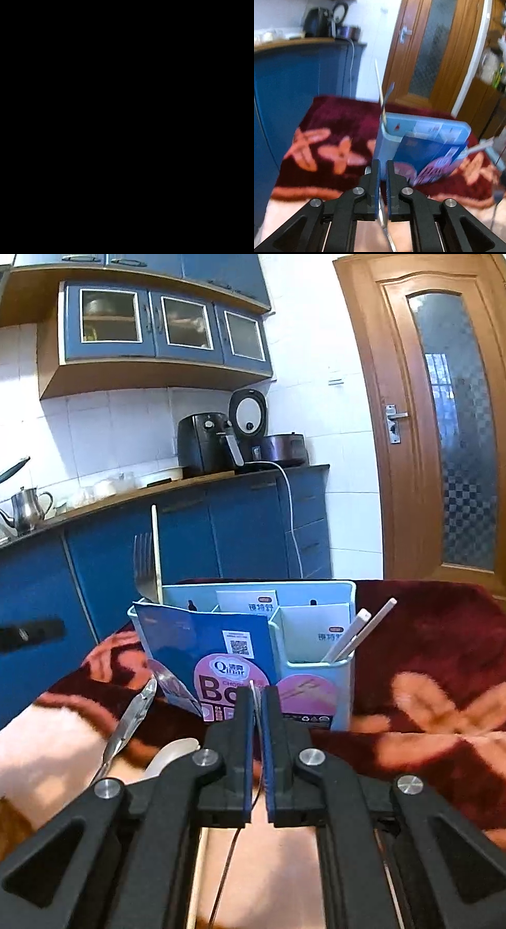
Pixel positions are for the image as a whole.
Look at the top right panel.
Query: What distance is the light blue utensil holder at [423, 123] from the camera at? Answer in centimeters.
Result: 24.9
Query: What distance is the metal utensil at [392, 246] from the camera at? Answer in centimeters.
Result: 14.1
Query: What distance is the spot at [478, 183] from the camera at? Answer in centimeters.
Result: 26.0
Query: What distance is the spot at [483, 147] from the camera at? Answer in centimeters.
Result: 21.2
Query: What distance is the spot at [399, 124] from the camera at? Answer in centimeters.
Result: 24.5
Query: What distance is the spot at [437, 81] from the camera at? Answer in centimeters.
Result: 135.3
